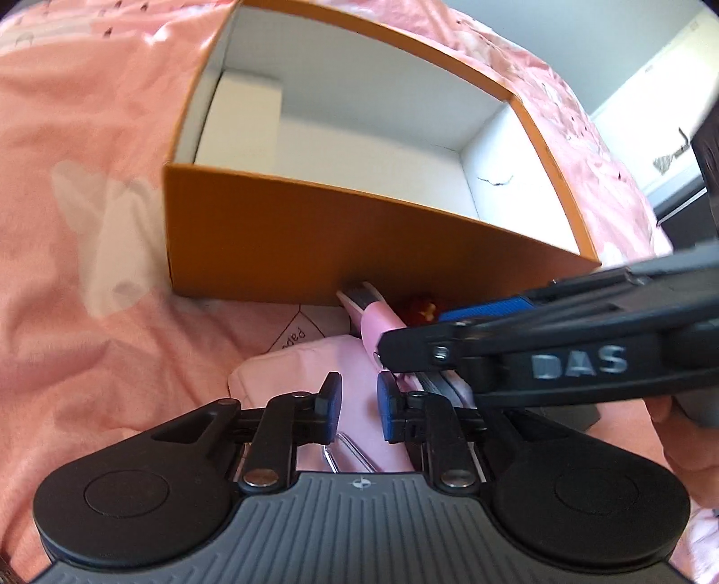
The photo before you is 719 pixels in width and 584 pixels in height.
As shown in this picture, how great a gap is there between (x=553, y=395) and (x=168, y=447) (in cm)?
8.8

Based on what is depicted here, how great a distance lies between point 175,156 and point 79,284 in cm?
8.6

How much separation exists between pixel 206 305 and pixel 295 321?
0.057 m

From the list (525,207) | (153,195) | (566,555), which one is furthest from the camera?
(525,207)

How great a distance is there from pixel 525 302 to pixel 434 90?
0.257 meters

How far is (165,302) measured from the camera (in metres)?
0.162

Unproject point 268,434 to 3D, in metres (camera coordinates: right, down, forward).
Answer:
(-0.023, 0.034, 0.078)

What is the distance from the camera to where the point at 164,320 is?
15.6 centimetres

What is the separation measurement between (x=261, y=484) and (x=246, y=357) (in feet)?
0.465

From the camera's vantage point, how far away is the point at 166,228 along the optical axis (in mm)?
119

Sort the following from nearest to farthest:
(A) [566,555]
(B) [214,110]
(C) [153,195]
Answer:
1. (A) [566,555]
2. (C) [153,195]
3. (B) [214,110]

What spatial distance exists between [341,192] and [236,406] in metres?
0.082

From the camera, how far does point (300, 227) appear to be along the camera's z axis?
0.447 ft

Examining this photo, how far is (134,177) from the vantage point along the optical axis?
18.1 centimetres

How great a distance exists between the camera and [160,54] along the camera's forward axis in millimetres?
208

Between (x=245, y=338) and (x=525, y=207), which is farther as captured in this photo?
(x=525, y=207)

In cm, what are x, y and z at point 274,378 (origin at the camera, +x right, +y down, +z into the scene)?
(-4.7, 4.2, 17.4)

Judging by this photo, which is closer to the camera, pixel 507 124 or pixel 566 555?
pixel 566 555

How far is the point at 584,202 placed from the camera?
351 millimetres

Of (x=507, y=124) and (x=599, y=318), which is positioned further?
(x=507, y=124)

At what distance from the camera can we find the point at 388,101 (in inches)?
11.76

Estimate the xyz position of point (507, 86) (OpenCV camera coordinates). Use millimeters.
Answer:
(270, -396, 483)

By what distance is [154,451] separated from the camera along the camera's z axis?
2.34 inches
